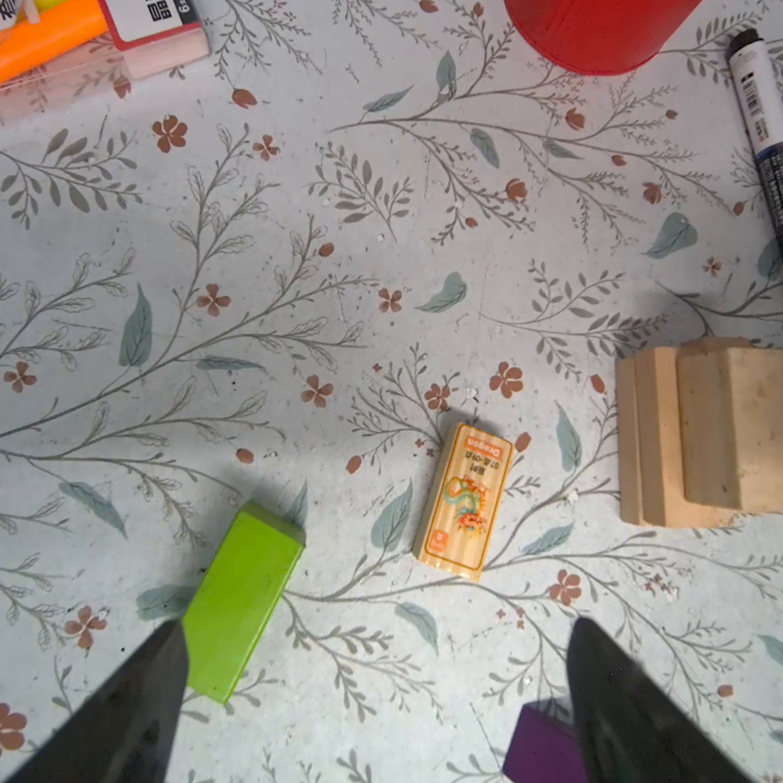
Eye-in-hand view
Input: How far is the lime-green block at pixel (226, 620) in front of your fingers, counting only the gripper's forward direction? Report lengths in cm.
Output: 6.3 centimetres
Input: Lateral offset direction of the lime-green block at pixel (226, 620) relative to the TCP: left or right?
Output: left
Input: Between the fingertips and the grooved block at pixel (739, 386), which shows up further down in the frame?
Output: the fingertips
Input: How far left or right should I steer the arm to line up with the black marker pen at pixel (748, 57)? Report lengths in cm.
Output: 20.9 centimetres to the right
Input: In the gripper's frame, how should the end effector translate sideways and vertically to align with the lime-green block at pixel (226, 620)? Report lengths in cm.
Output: 5.5 centimetres to the left; 7.3 centimetres down
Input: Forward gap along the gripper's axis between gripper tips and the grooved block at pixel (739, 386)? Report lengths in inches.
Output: 4.1 inches
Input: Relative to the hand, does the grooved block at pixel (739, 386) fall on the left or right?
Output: right
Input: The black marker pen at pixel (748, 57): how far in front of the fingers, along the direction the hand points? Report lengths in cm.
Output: 24.6 centimetres
